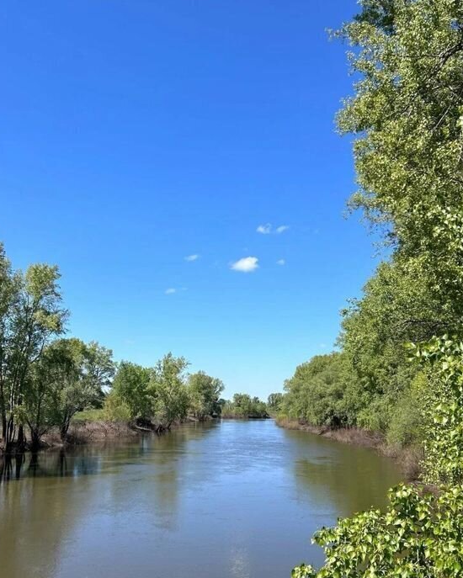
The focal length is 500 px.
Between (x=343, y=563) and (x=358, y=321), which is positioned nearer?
(x=343, y=563)

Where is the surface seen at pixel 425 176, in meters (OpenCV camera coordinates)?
(2.82, -1.63, 7.32)

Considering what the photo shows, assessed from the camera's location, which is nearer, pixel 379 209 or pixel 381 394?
pixel 379 209

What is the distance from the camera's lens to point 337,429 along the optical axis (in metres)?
52.4

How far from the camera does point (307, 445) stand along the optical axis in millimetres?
44145

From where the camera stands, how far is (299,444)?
45.2m

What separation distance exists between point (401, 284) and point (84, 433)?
41782 mm

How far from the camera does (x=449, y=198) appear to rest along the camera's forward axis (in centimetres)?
681

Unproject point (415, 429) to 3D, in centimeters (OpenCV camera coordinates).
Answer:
(775, 594, 2077)

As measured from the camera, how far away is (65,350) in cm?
4003

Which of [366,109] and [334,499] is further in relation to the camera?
[334,499]

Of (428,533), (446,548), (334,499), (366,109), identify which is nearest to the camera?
(446,548)

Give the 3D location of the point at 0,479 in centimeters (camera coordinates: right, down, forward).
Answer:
(-1101, 908, 2329)

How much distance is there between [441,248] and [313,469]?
885 inches

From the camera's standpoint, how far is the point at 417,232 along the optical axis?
8.43 metres

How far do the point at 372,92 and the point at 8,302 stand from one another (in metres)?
29.4

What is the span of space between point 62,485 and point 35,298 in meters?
16.4

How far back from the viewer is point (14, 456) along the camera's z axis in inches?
1288

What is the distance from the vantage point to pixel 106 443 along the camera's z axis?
45507 millimetres

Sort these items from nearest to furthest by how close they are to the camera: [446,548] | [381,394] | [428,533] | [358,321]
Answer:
[446,548], [428,533], [358,321], [381,394]

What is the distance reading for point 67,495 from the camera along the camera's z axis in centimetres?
1987

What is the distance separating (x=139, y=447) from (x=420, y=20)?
40.5 metres

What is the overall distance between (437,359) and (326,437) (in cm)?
5316
